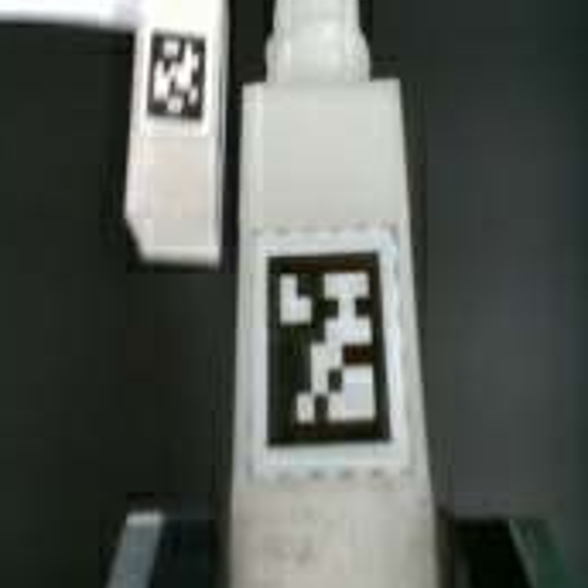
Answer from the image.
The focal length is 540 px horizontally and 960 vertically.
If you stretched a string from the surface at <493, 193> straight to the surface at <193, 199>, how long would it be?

Approx. 0.125 meters.

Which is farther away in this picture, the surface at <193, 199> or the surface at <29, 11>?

The surface at <29, 11>.

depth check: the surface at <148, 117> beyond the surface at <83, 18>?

No.

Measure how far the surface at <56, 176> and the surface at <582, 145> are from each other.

Approx. 0.218 meters.

